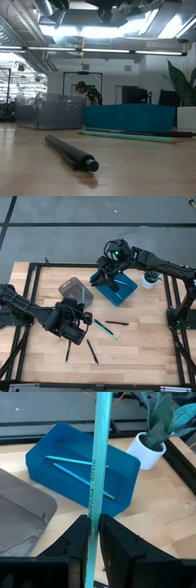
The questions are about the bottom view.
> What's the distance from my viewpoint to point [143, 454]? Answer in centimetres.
Approx. 55.4 centimetres.
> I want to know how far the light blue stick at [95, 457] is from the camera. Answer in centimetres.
Approx. 9.3 centimetres.
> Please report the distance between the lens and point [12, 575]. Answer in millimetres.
Approx. 34 millimetres.
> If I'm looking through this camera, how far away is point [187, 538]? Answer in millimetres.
Approx. 486 millimetres.
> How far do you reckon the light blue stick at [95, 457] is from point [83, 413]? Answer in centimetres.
Approx. 262.0 centimetres.
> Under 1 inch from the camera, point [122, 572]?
Nope.
